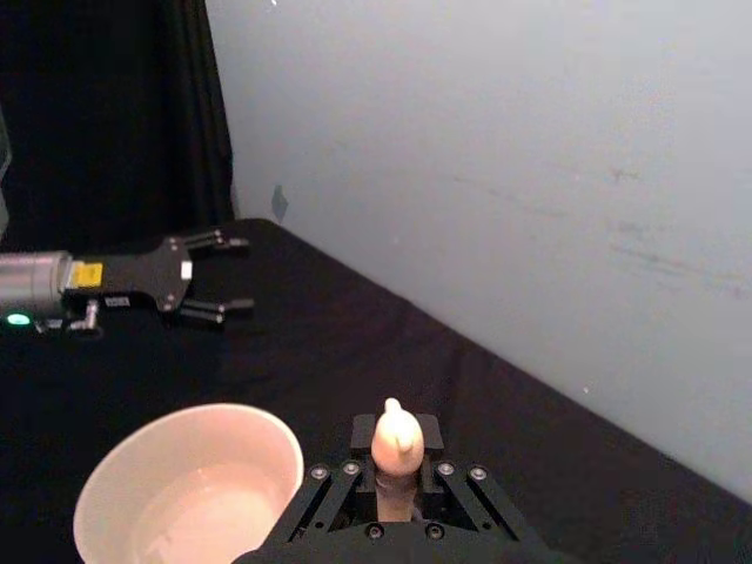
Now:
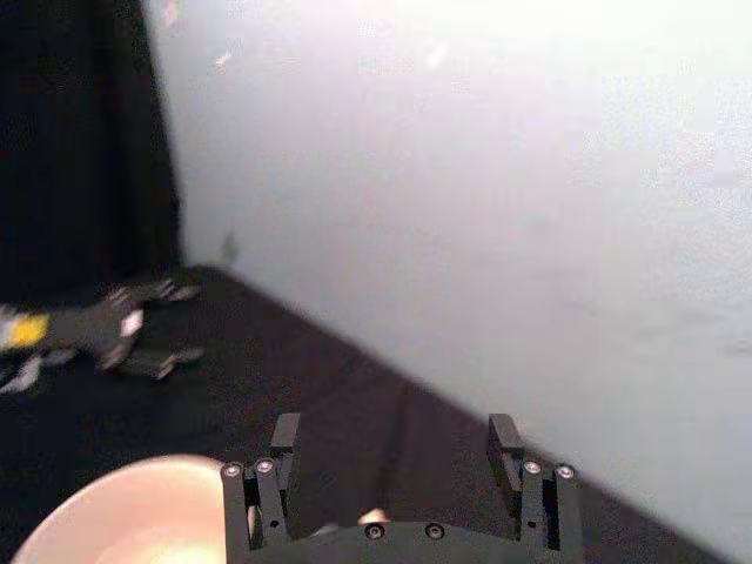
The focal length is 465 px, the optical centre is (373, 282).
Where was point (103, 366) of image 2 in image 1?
[159, 312]
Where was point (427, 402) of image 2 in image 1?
[483, 358]
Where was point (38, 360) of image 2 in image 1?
[95, 304]
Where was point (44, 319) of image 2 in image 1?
[100, 265]
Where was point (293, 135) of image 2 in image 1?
[345, 77]
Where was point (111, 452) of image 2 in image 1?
[167, 396]
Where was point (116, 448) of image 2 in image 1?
[172, 391]
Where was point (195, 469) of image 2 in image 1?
[248, 414]
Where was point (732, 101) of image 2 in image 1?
out of view
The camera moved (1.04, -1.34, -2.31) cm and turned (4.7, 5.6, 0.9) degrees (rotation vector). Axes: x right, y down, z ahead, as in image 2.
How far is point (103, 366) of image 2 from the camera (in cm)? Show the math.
Match in image 1: (159, 312)
Lens distortion: small
Corrected for the turn = (159, 312) rotated by (-4.7, -5.6, -0.9) degrees = (100, 357)
Disparity in y = 357 − 366 = -9 px, too small to triangulate
Depth ≈ 37.2 cm
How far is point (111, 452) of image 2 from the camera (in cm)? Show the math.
Match in image 1: (167, 396)
Lens distortion: small
Corrected for the turn = (167, 396) rotated by (-4.7, -5.6, -0.9) degrees = (106, 448)
Disparity in x = 106 − 111 = -5 px, too small to triangulate
Depth ≈ 43.5 cm
